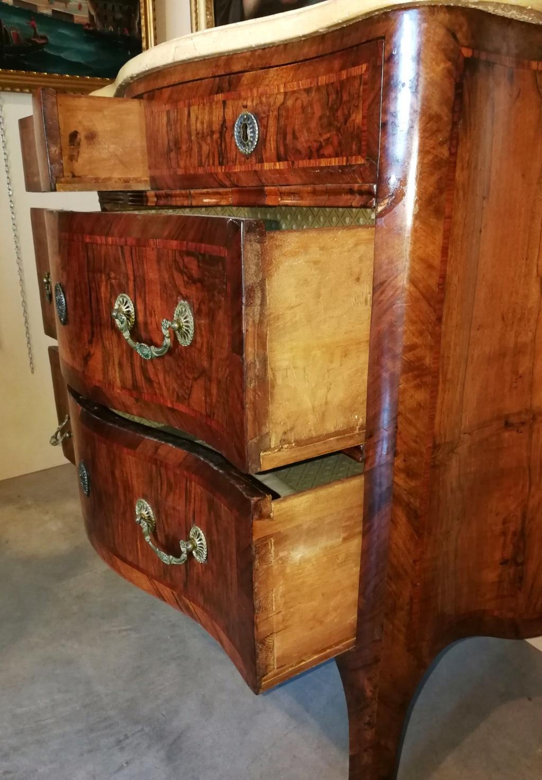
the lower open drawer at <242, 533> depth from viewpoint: 39.3 inches.
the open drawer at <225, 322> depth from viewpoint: 37.0 inches.
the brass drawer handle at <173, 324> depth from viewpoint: 39.6 inches.
